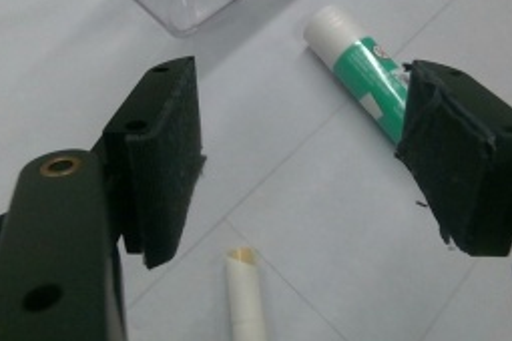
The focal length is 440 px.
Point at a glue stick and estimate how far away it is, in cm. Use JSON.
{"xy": [358, 73], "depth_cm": 20.5}
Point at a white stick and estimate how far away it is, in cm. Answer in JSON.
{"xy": [247, 315], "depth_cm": 16.6}
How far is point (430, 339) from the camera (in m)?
0.172
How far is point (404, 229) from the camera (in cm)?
19.3
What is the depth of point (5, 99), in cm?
21.1
